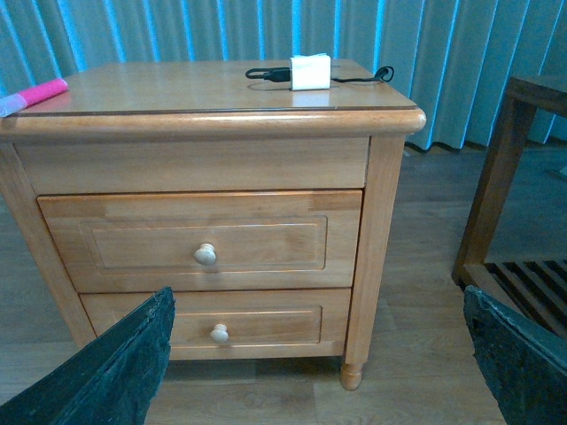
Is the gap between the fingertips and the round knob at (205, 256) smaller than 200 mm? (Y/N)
N
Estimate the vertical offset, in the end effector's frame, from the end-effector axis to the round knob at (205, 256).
down: 179 mm
